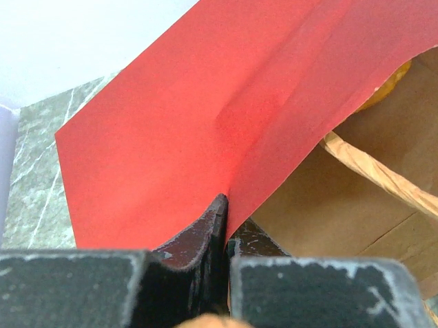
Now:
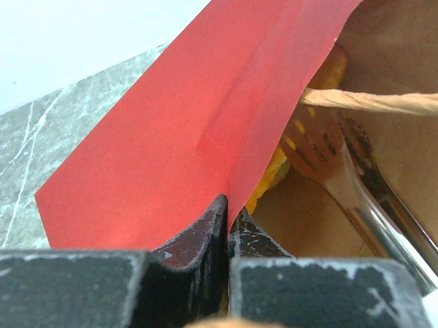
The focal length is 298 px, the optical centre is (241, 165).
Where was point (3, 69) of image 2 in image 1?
[48, 53]
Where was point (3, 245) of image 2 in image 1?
[35, 231]
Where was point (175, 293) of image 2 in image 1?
on the gripper
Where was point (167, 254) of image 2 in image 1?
on the gripper
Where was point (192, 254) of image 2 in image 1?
on the gripper
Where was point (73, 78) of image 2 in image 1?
[115, 66]
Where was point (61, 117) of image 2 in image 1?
hidden
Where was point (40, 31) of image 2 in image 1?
[88, 16]
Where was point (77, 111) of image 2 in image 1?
hidden
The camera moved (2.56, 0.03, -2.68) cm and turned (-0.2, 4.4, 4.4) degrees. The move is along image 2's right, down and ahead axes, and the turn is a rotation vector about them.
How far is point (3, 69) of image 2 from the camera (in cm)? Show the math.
Match in image 1: (48, 53)
Lens distortion: small
With the camera's turn undone = (48, 53) rotated by (0.2, -4.4, -4.4) degrees = (5, 62)
Parallax in y = 62 - 69 = -7 px, too small to triangulate
Estimated depth ≈ 41.7 cm
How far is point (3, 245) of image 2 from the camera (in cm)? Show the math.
Match in image 1: (35, 231)
Lens distortion: small
With the camera's turn undone = (35, 231) rotated by (0.2, -4.4, -4.4) degrees = (6, 251)
Parallax in y = 251 - 245 = 6 px, too small to triangulate
Estimated depth ≈ 41.2 cm
